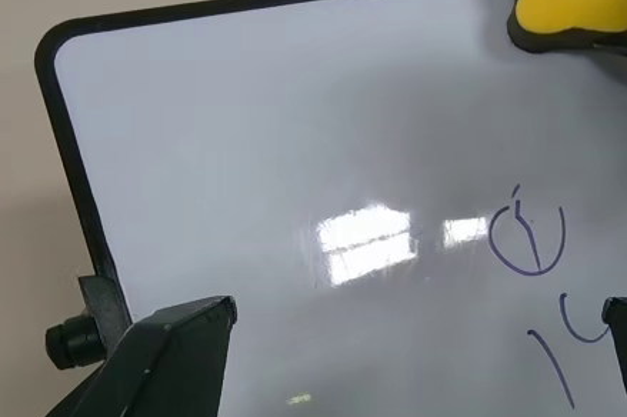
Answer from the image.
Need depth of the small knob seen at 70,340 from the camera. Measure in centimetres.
14.7 cm
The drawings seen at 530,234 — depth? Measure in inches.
7.8 in
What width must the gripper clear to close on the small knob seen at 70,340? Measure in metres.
0.015 m
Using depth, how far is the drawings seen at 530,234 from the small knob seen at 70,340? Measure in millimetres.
147 mm
